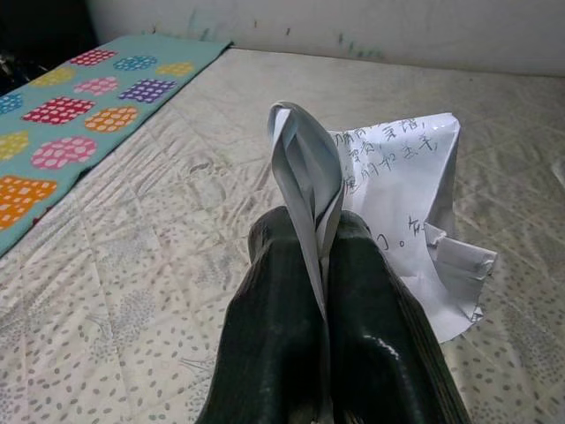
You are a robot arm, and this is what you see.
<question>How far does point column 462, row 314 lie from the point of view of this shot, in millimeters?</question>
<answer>112 millimeters.</answer>
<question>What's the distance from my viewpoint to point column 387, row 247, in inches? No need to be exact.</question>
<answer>5 inches.</answer>
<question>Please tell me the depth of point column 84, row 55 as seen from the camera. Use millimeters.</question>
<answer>1139 millimeters.</answer>
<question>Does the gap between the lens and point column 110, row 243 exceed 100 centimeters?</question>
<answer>Nope.</answer>
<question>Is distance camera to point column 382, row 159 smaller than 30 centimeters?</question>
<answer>Yep.</answer>
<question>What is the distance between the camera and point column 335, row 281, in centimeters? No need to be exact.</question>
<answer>6 centimeters.</answer>
